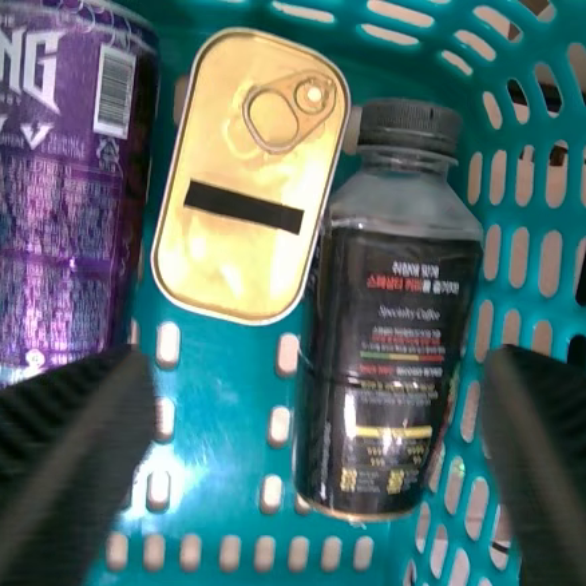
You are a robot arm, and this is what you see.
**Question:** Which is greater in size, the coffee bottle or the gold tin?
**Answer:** The coffee bottle is larger.

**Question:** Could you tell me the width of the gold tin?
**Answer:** Looks like 5.3cm.

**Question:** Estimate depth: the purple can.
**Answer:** Estimated at 16.3cm.

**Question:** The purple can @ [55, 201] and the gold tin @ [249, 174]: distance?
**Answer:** Roughly 6.1cm.

